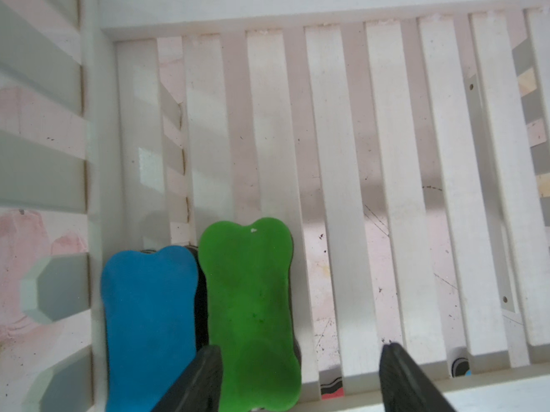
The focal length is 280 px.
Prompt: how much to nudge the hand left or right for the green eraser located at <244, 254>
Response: left: 23 millimeters

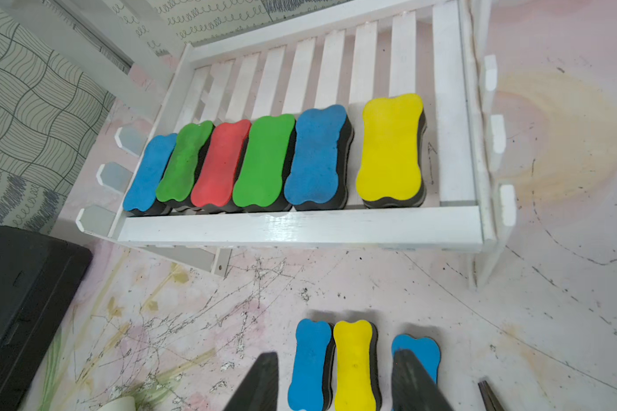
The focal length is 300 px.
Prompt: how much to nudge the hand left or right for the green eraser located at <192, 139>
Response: left: 118 millimeters

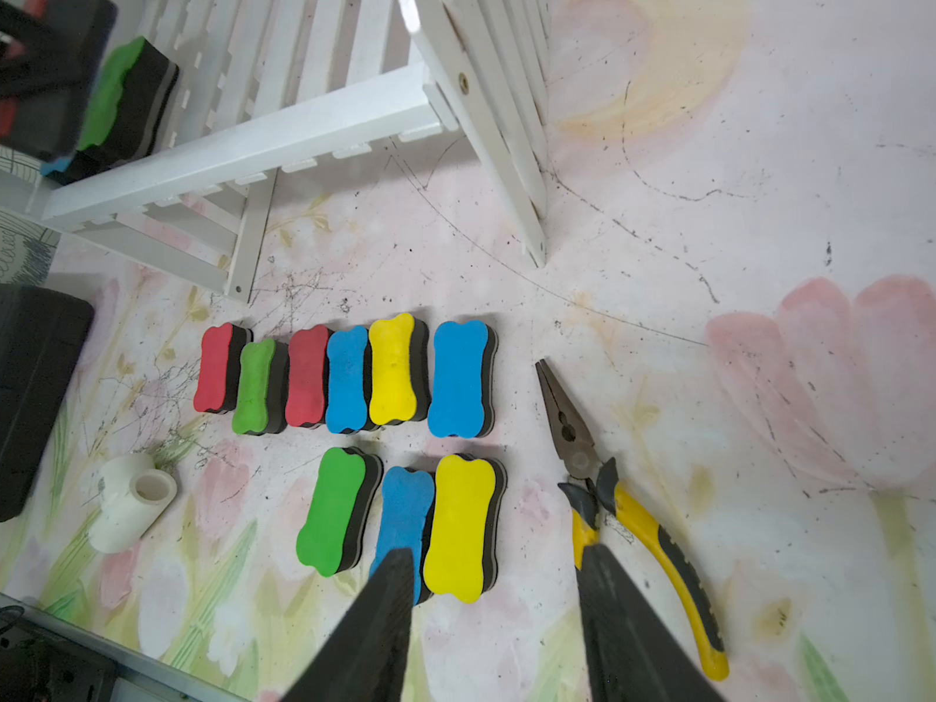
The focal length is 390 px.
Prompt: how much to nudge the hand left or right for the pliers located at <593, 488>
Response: right: 54 millimeters

